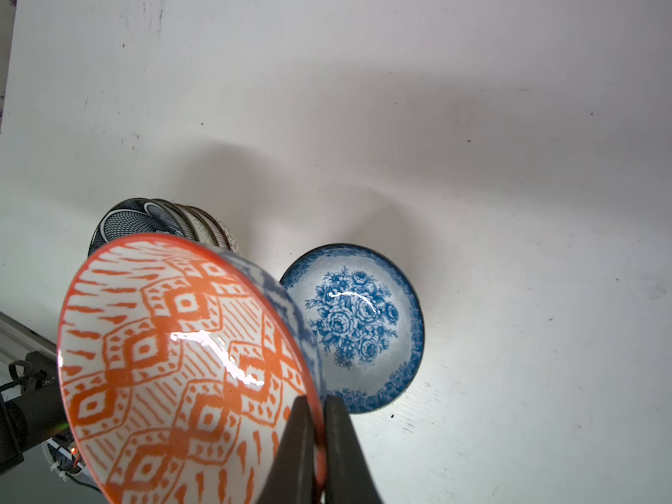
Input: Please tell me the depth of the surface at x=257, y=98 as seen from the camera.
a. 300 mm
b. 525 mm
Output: a
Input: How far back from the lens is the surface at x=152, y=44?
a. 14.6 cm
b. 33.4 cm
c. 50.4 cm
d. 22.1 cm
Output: b
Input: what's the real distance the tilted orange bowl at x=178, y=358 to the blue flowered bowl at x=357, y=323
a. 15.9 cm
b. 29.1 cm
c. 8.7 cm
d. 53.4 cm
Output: a
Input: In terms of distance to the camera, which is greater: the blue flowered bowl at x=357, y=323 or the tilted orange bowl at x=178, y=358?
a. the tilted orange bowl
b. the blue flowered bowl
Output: b
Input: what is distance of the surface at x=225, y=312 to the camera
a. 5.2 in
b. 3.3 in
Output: a
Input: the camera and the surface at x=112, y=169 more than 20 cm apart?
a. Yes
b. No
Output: a
